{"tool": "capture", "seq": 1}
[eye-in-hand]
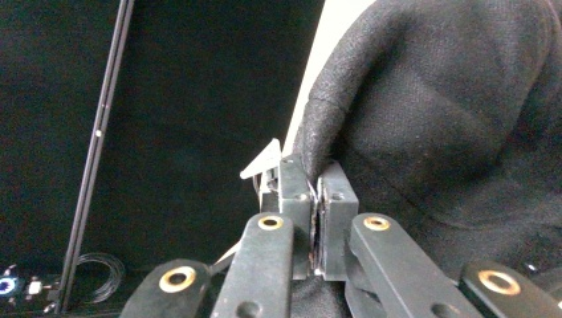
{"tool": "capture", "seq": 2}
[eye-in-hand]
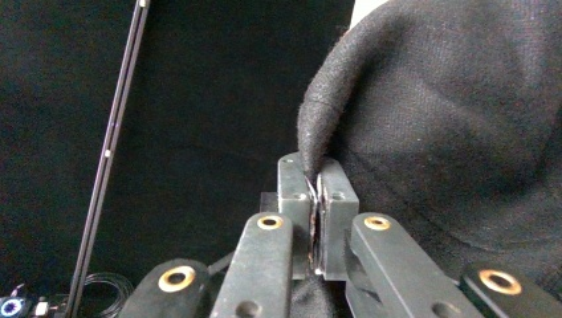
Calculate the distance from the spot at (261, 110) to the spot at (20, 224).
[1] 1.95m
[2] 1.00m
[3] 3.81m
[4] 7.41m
2
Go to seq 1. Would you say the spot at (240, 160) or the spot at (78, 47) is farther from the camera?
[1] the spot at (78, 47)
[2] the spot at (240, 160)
2
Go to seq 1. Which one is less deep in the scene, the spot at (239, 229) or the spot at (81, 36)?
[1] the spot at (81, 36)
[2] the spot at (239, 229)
1
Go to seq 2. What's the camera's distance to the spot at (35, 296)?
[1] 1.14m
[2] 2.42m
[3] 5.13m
1
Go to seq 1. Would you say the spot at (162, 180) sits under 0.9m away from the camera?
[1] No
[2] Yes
1
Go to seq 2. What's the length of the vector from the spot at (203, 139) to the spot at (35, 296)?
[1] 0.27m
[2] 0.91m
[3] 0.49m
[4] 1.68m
2
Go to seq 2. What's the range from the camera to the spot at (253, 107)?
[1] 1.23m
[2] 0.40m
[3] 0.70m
1
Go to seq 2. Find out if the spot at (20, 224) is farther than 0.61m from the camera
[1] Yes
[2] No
1
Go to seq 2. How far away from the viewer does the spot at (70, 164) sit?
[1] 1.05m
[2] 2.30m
1
